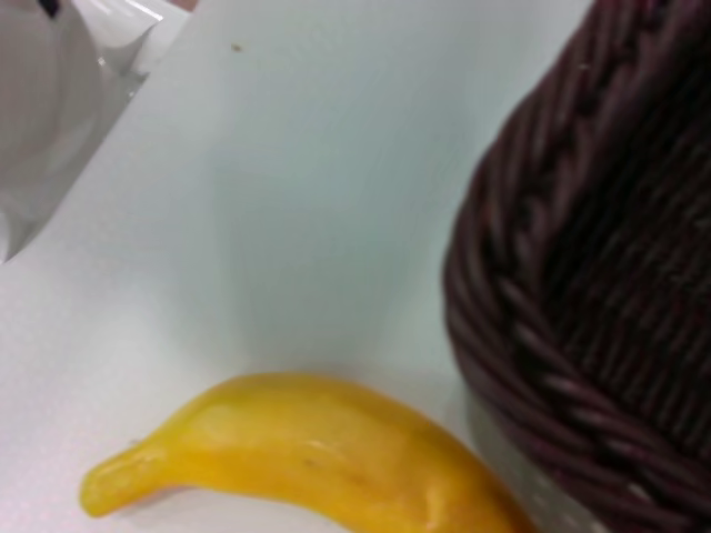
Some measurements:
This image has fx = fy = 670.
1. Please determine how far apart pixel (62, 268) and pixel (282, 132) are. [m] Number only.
0.090
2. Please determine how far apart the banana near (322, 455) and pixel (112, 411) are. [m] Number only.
0.081
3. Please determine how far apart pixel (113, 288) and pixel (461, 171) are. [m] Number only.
0.128
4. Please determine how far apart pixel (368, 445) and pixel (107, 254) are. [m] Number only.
0.115
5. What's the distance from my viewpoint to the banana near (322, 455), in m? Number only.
0.186
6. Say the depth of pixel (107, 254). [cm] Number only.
23.5
